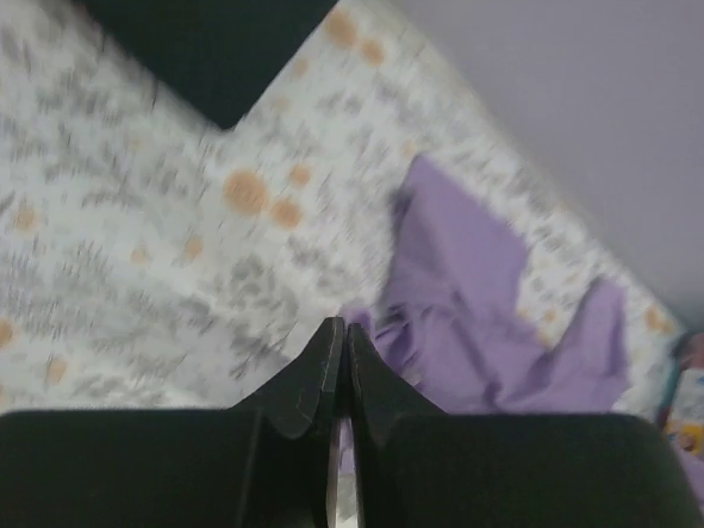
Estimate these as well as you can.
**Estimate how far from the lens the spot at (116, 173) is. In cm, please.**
36.2 cm

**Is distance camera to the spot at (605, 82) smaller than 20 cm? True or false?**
false

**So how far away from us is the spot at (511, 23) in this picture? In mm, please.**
476 mm

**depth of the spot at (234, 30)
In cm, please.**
37.3 cm

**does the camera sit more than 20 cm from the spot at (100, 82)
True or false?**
true

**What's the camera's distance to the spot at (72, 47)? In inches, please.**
14.0 in

